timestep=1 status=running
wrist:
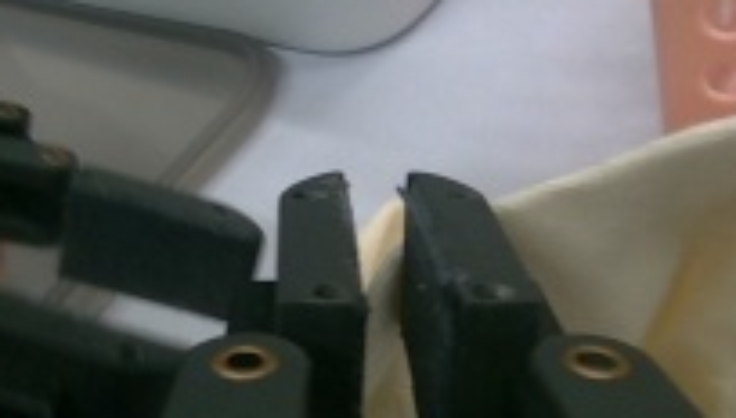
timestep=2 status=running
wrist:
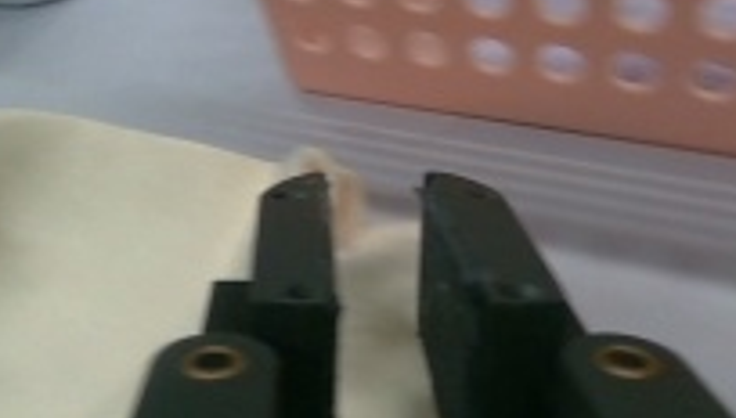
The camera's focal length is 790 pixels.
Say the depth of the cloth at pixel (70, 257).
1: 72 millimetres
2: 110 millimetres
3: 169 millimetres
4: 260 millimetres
3
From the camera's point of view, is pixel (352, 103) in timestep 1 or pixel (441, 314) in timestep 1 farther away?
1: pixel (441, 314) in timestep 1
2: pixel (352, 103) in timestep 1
2
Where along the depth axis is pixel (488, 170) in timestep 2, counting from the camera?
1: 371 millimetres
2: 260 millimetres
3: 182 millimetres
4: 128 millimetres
3
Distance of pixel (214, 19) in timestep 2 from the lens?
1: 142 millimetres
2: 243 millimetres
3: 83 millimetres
2
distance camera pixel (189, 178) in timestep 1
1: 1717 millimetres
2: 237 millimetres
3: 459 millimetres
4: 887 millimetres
2
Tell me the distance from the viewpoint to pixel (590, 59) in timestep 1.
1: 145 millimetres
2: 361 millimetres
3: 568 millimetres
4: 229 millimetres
4
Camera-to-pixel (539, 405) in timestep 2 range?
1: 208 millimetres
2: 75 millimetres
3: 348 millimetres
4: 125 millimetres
2
